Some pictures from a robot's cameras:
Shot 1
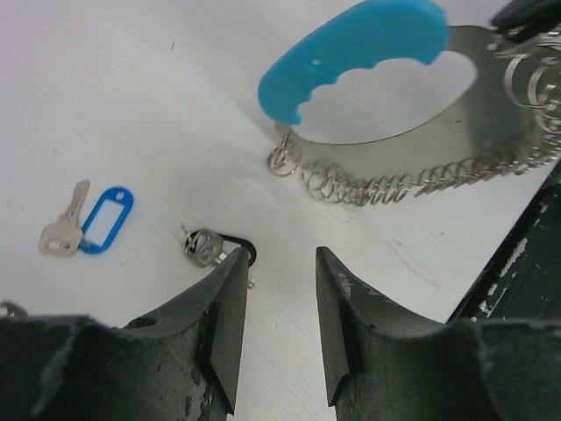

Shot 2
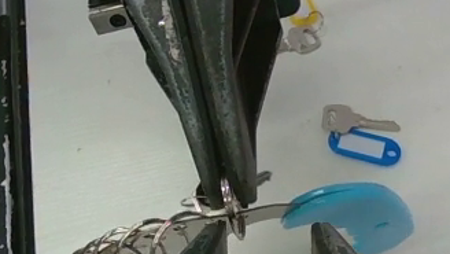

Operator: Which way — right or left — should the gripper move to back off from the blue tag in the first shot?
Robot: right
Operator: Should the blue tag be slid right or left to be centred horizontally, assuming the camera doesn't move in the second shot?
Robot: left
